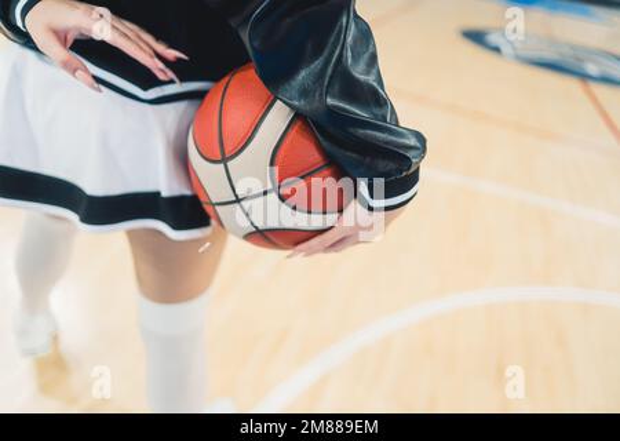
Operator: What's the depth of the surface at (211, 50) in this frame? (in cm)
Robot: 103.3
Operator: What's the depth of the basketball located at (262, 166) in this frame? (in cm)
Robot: 99.7
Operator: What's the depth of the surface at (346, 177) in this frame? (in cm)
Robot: 98.2
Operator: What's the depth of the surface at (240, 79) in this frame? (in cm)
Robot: 100.9
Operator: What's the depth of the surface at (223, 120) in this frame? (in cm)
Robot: 101.4
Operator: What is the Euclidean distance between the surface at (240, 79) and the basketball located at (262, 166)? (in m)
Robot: 0.120
